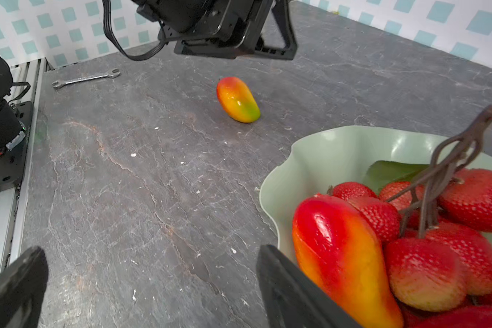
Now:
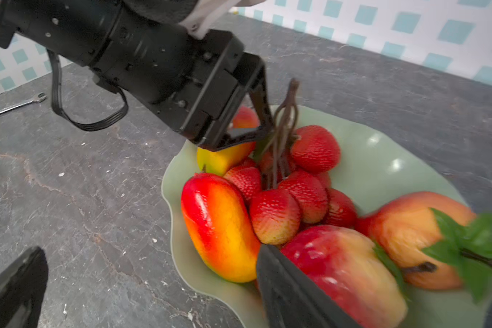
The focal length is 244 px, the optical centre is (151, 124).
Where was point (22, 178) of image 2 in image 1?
[94, 150]
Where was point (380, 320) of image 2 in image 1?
out of view
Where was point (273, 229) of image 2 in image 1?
[429, 292]
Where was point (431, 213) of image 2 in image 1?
out of view
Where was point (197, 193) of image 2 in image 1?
[320, 219]
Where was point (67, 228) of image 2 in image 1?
[138, 211]
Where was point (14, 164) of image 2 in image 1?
[87, 134]
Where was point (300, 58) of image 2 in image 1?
[425, 79]
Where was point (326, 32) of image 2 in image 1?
[463, 51]
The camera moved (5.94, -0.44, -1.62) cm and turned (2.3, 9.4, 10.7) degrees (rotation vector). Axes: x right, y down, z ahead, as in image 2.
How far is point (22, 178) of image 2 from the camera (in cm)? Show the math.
In image 1: (94, 150)
Lens distortion: small
Without the rotation = (94, 150) rotated by (-2.3, -9.4, -10.7) degrees = (57, 176)
Disparity in x = 57 - 22 = 35 px
Pixels from centre = 57 - 151 = -94 px
Depth = (focal length * move right - pixels from centre * move ahead) / disparity = (244 * 5.94 - (-94) * (-1.62)) / 35 = (1449.36 - 152.28) / 35 = 1297.08 / 35 = 37.1 cm
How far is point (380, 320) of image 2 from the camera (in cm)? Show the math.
In image 1: out of view, so can't triangulate
Depth: about 12.8 cm
